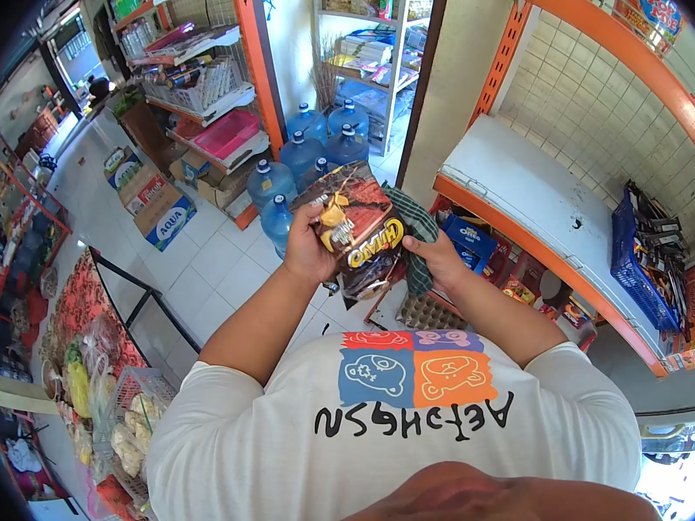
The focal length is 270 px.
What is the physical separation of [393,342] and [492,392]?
0.411 ft

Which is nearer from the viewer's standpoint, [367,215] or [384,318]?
[367,215]

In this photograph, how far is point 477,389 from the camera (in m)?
0.203

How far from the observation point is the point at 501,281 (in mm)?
798

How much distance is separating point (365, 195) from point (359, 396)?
0.798 feet

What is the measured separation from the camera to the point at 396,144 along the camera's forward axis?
1947 mm

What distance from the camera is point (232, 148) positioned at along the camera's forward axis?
4.372ft

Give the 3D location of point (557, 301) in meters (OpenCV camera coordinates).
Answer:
(0.686, 0.132, 0.668)

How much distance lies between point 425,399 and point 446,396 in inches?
0.79

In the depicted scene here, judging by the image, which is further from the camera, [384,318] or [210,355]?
[384,318]

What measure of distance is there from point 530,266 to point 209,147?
5.537ft

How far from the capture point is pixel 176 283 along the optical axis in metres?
1.624

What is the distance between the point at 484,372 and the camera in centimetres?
22.1

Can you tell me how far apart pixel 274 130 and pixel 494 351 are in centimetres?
151.8

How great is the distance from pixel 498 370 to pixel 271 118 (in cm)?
151.6

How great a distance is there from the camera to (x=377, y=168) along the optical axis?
2.033 meters

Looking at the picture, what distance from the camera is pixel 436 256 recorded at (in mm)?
365

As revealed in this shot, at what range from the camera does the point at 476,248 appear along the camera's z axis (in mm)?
749

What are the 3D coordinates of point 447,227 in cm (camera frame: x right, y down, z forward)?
(31.8, -10.8, 80.6)

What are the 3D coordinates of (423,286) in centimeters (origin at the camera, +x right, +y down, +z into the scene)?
(11.7, 4.0, 39.7)
